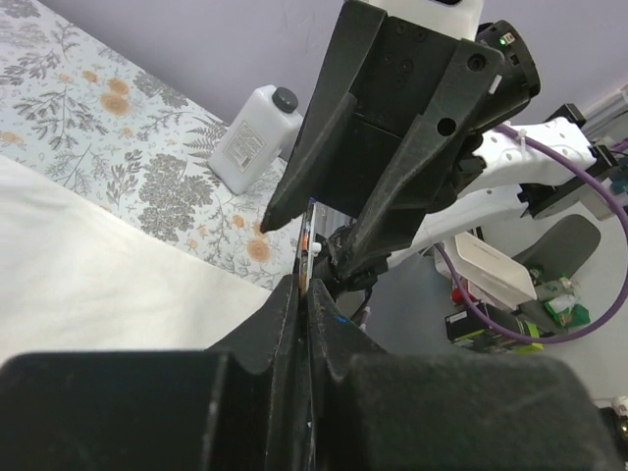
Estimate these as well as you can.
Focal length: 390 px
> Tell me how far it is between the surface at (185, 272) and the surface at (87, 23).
46.0 cm.
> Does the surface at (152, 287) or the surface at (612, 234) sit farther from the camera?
The surface at (612, 234).
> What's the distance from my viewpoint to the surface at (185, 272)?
49.0 cm.
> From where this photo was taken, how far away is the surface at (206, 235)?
54.6 cm.
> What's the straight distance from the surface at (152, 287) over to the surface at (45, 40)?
40.4 cm.
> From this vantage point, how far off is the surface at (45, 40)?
54.7 cm.
